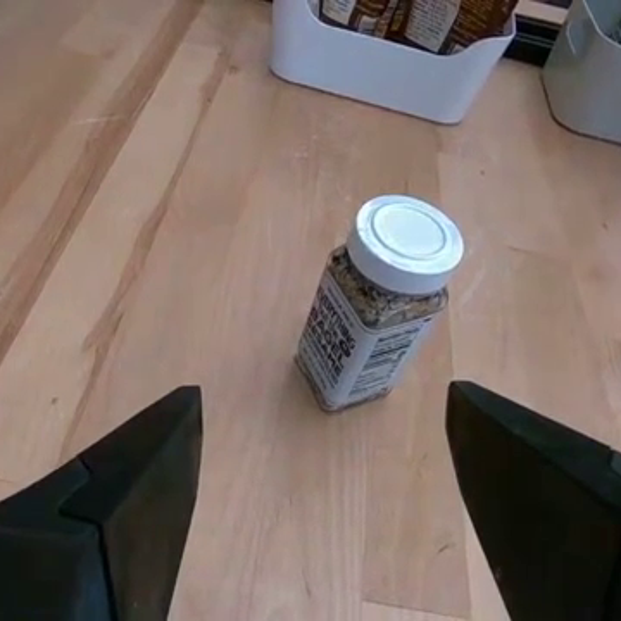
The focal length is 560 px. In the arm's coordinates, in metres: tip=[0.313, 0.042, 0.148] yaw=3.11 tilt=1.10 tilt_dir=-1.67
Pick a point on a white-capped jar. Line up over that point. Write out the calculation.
White-capped jar: at (382, 295)
Where the gripper would land: (242, 613)
Offset right in the image ≈ 0.044 m
Offset up in the image ≈ 0.095 m
Image right, in the arm's axes = (cos(yaw), sin(yaw)) = (cos(3.11), sin(3.11)) = (-1.000, 0.032)
Image up, in the arm's axes = (-sin(yaw), cos(yaw)) = (-0.032, -1.000)
Move = offset right · image right + offset up · image up = 0.044 · (-1.000, 0.032) + 0.095 · (-0.032, -1.000) = (-0.047, -0.094) m
Goal = tip + move = (0.313, 0.042) + (-0.047, -0.094) = (0.266, -0.052) m
Length of the move = √((-0.047)² + (-0.094)²) = 0.105 m
Lined up already (within 0.02 m)? 0.105 ≥ 0.02, so no
